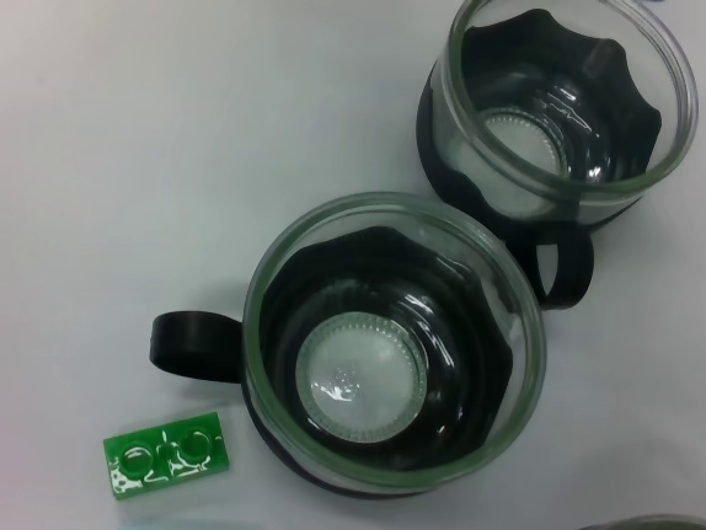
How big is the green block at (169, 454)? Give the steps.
Actual span ≈ 3.1 cm
Opposite edges: (108, 470), (223, 441)
Span in the image = √((223 − 108)² + (470 − 441)²) = 119 px
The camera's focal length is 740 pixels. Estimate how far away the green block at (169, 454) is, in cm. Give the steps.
Depth = focal length × actual span / span in the image = 740 × 3.1 / 119 = 19.3 cm
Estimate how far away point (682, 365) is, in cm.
24.2
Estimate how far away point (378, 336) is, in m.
0.23
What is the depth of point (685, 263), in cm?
25.5
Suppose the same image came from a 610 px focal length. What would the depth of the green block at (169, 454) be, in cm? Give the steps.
Depth = focal length × actual span / span in the image = 610 × 3.1 / 119 = 15.9 cm
